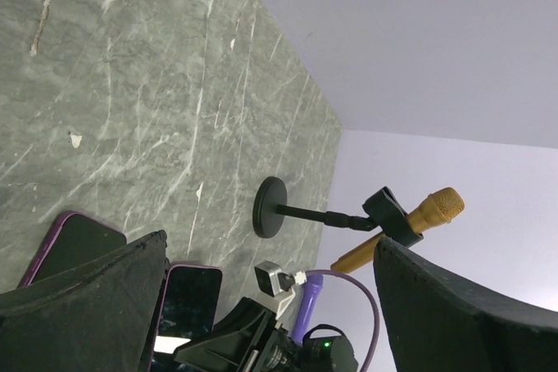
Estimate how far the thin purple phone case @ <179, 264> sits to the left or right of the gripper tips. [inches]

left 4.6 in

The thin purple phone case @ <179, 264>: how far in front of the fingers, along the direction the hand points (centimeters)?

roughly 11.9 cm

